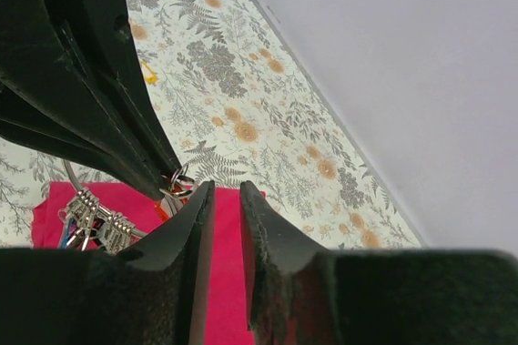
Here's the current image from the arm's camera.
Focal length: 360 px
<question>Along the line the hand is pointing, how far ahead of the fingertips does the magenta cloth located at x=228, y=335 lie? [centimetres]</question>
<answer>1.5 cm</answer>
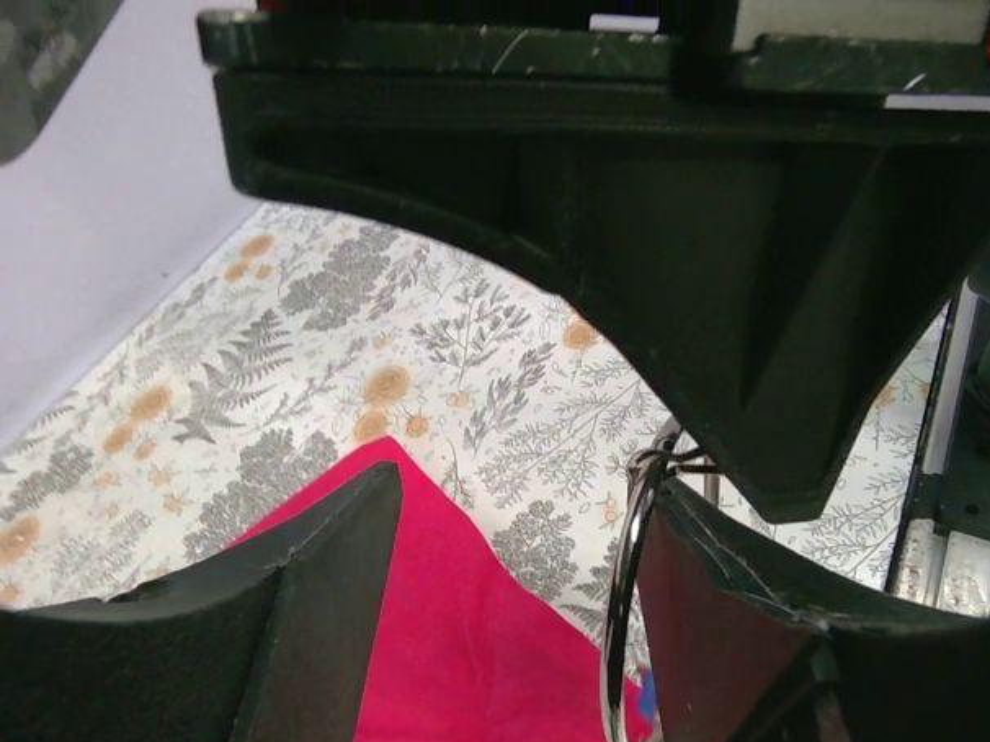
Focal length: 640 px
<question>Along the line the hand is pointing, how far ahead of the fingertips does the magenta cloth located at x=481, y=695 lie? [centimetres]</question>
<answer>1.2 cm</answer>
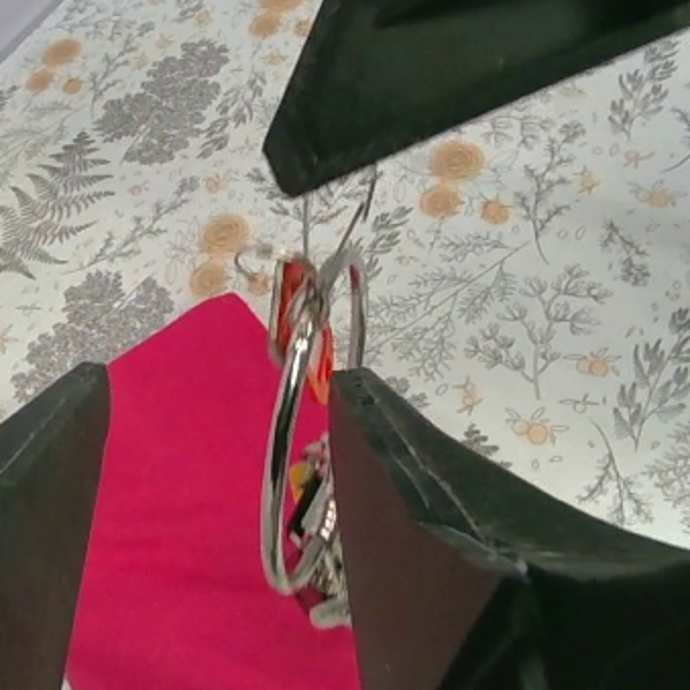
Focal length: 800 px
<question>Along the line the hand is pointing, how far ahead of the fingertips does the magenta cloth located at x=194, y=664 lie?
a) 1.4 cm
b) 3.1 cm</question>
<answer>b</answer>
